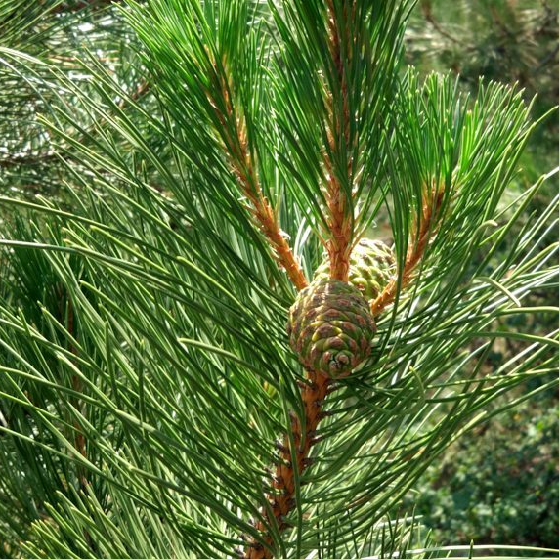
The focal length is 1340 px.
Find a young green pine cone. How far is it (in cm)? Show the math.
Position in the image: (331, 327)
Opposite edges: (324, 280), (338, 378)
Size in the image = √((338 - 324)² + (378 - 280)²) = 99 px
Real size ≈ 7.6 cm
Depth = focal length · real size / size in the image = 1340 · 7.6 / 99 = 102.9 cm
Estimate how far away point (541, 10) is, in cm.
479.3
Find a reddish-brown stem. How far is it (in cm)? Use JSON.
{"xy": [264, 537], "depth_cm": 110.0}
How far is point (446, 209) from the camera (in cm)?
107.8
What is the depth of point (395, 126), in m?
1.050
